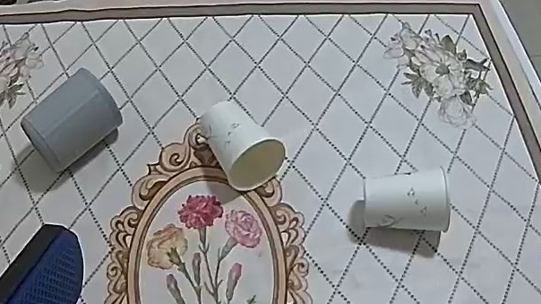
Input: If the aim is to nudge the grey cup at <76, 115> so it ends up further from the white paper cup at <251, 156>, should the gripper contact the grey cup at <76, 115> on its left or right side from the camera's perspective?
[a] left
[b] right
Output: [b] right
Input: In a mirrored copy of this image, which would be further right, the white paper cup at <251, 156> or the grey cup at <76, 115>?
[a] the white paper cup
[b] the grey cup
Output: [b] the grey cup
